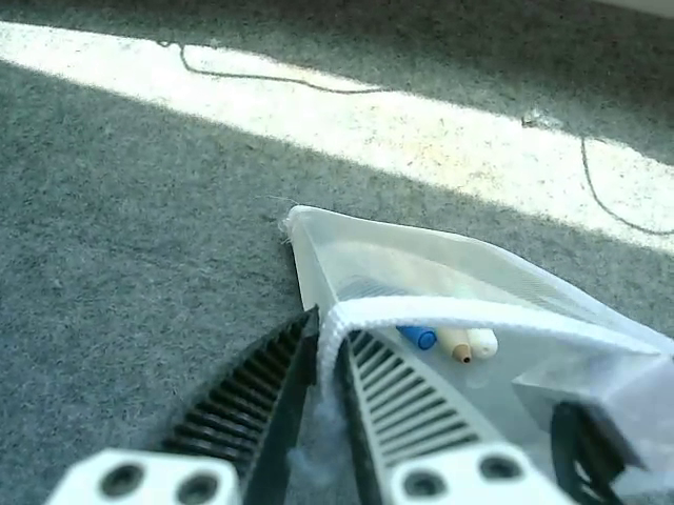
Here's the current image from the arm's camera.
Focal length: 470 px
Input: Estimate depth: the carpet seen at (x=127, y=209).
1) 725 millimetres 2) 479 millimetres 3) 209 millimetres 4) 316 millimetres
Output: 4
Input: Which is at a greater distance from the camera, the pouch seen at (x=421, y=268) or the point at (x=303, y=39)?
1) the point at (x=303, y=39) 2) the pouch seen at (x=421, y=268)
Output: 1
Input: What distance separates the pouch seen at (x=421, y=268) from the carpet seen at (x=127, y=209)?
1) 137 millimetres 2) 196 millimetres
Output: 2
Input: camera to the point at (x=59, y=170) distance pls
1) 322 millimetres 2) 217 millimetres 3) 707 millimetres 4) 477 millimetres
Output: 1
Input: Check if the point at (x=242, y=457) is closer to camera than the point at (x=282, y=123).
1) Yes 2) No
Output: 1
